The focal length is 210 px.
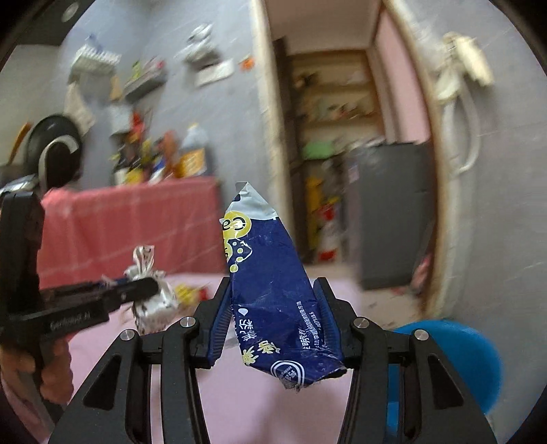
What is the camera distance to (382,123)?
1603 mm

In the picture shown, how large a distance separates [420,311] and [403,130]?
4.453ft

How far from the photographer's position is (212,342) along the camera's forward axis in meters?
0.070

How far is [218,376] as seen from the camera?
0.586 feet

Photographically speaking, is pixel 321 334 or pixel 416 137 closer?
pixel 321 334

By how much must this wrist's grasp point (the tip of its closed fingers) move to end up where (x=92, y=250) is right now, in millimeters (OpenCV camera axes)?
(-364, 8, 180)

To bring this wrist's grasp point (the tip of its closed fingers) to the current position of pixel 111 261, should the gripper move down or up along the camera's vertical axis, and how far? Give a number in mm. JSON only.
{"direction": "down", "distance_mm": 37}

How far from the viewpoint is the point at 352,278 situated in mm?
1364

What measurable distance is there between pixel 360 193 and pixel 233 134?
70.3 centimetres

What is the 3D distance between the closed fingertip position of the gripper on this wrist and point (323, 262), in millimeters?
1646

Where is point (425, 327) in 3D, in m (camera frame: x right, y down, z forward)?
(0.305, 0.195, 0.298)

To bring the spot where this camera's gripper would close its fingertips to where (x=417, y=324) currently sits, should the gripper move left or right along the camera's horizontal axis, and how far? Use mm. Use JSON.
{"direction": "right", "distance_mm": 289}

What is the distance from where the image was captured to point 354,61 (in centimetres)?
155.4

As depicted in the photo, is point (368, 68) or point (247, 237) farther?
point (368, 68)

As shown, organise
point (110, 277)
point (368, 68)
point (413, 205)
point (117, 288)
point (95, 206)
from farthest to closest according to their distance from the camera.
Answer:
point (368, 68)
point (413, 205)
point (110, 277)
point (95, 206)
point (117, 288)

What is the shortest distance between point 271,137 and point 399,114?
133.1cm

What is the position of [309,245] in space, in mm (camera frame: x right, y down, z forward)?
(312, 141, 1719)

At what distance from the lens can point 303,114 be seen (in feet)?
5.991

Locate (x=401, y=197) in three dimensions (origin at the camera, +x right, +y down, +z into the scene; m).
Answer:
(0.710, -0.168, 0.988)

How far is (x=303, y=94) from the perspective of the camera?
1777 mm

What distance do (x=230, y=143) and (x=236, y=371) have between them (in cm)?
79.1

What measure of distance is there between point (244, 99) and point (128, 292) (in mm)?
831

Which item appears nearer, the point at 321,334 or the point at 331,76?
the point at 321,334

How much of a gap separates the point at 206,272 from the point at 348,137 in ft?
5.909

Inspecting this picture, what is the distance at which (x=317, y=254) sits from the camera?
5.667 feet

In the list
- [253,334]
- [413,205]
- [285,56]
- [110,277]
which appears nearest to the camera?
[253,334]

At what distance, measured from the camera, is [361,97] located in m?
1.677
